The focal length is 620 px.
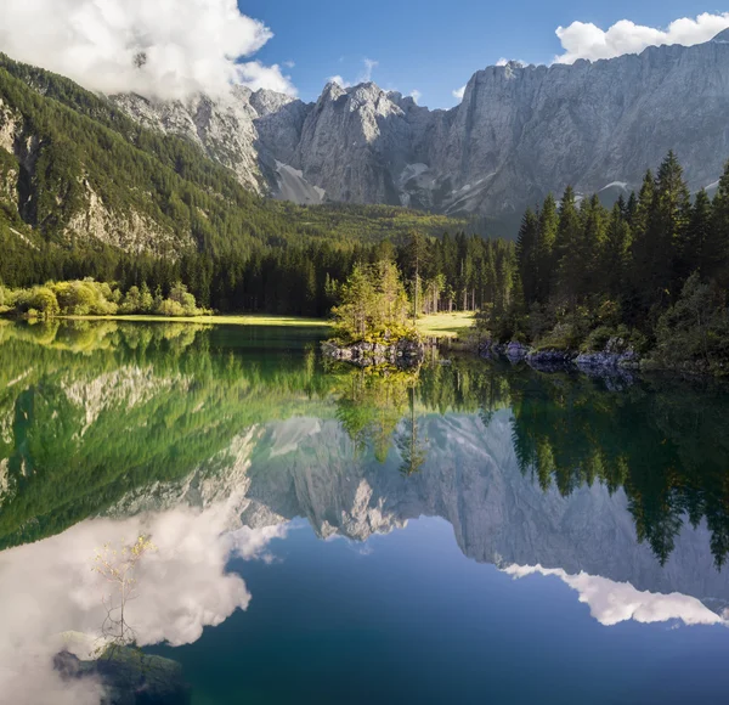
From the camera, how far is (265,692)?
10438 mm

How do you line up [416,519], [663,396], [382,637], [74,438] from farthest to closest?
[663,396] > [74,438] > [416,519] > [382,637]

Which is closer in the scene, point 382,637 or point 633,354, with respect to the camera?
point 382,637

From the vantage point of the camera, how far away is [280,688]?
34.6 ft

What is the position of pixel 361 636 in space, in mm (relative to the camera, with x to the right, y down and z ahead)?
(-61, 5727, 12500)

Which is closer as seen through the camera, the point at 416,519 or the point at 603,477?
the point at 416,519

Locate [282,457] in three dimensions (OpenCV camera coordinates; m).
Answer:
(-3.64, 4.66, 27.45)

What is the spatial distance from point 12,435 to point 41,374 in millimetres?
23350

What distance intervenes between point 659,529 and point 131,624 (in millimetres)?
15085

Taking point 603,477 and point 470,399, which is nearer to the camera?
point 603,477

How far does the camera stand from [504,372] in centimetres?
5903

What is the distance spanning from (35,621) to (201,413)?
25.7m

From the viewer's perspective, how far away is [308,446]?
2961 centimetres

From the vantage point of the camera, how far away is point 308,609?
13695mm

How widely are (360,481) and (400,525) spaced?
4.70 metres

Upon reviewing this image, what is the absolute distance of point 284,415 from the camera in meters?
37.6

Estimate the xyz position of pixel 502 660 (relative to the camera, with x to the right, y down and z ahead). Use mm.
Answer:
(2617, 5844, 11750)

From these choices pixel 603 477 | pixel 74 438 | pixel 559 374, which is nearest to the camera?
pixel 603 477

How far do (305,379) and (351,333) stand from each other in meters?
28.0

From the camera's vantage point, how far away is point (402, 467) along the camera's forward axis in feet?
86.8

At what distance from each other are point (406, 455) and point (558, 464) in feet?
21.9

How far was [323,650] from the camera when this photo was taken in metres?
11.9

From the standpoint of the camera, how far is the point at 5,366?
183 feet
